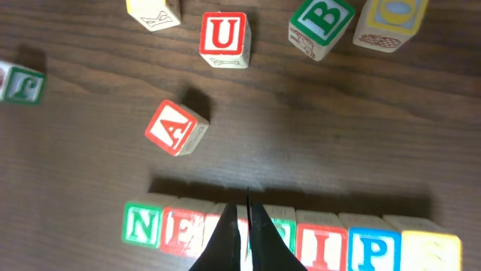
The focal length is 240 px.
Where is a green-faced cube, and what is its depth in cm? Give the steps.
Location: (22, 81)
Opposite edges: (18, 102), (23, 67)
Size in the image = sqrt((23 - 18)**2 + (102 - 67)**2) = 35 px
Physical size ~ 3.1 cm
Depth = focal length * physical size / size in the image = 240 * 3.1 / 35 = 21.3 cm
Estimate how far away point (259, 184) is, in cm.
18.8
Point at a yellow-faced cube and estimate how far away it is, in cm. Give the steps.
Location: (155, 13)
Opposite edges: (131, 15), (179, 15)
Size in the image = 179 - 131 = 48 px
Physical size ~ 3.6 cm
Depth = focal length * physical size / size in the image = 240 * 3.6 / 48 = 18.0 cm
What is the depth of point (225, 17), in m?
0.16
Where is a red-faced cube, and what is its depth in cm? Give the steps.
Location: (177, 127)
Opposite edges: (154, 115), (197, 142)
Size in the image = sqrt((197 - 154)**2 + (142 - 115)**2) = 51 px
Physical size ~ 3.7 cm
Depth = focal length * physical size / size in the image = 240 * 3.7 / 51 = 17.4 cm
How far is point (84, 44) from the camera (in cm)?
21.9
